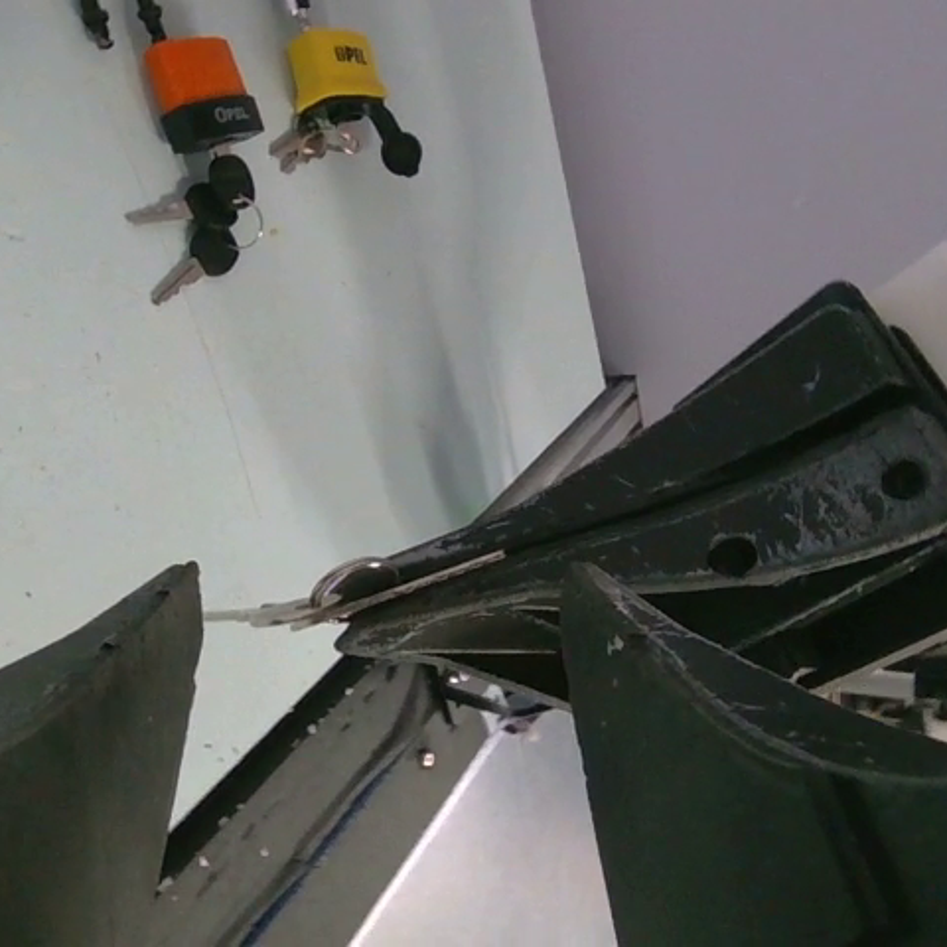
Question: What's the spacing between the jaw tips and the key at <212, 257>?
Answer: 264 millimeters.

